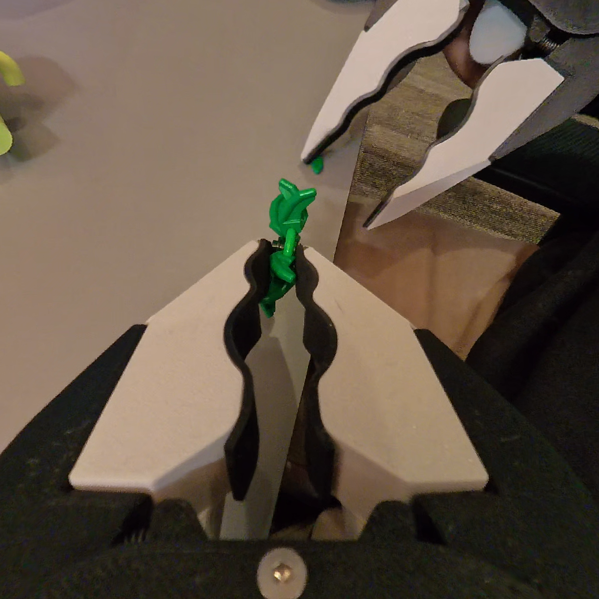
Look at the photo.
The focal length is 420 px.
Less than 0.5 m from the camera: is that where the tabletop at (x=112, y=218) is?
yes
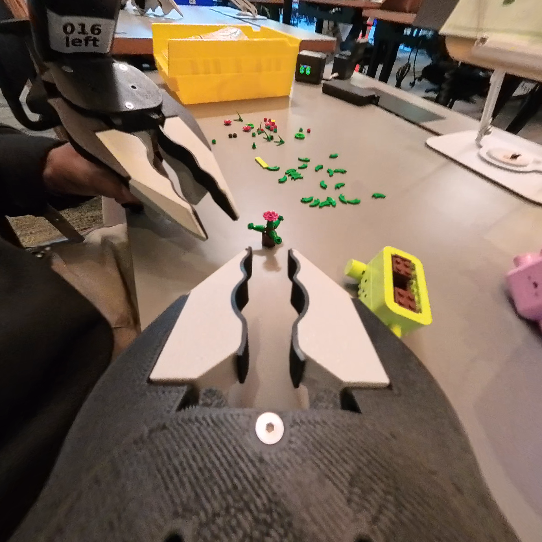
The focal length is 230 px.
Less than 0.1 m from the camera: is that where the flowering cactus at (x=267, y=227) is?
no
